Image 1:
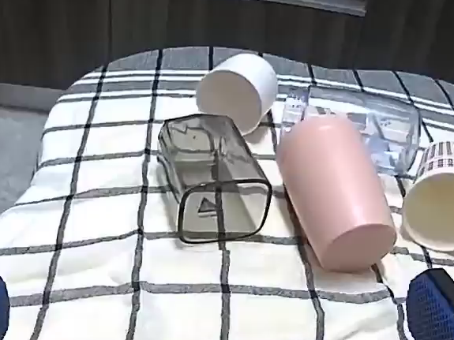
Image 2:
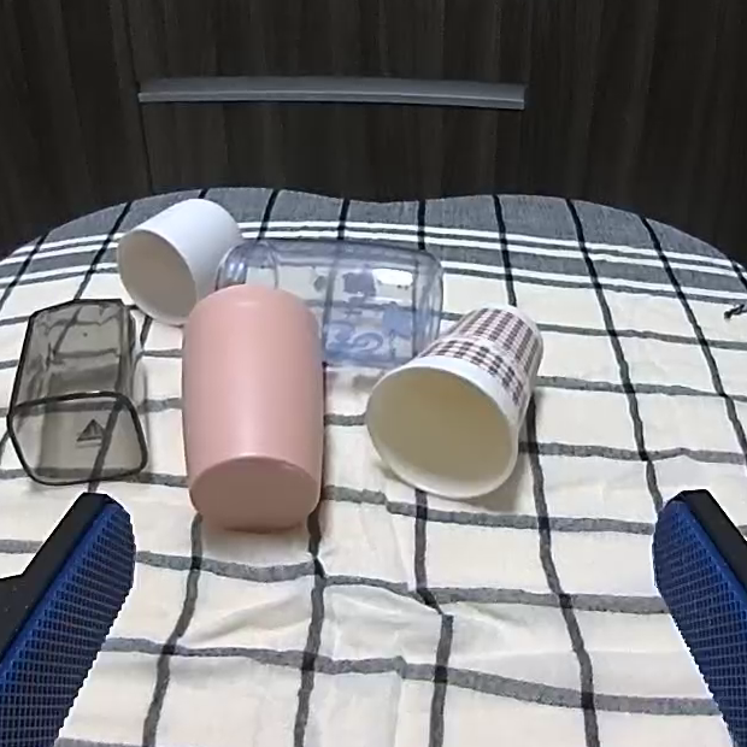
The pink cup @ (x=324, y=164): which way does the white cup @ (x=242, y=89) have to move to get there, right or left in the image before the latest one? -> Right.
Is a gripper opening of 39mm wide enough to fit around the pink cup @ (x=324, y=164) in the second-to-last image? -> No.
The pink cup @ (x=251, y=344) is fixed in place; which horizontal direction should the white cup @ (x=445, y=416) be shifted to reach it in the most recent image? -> Left.
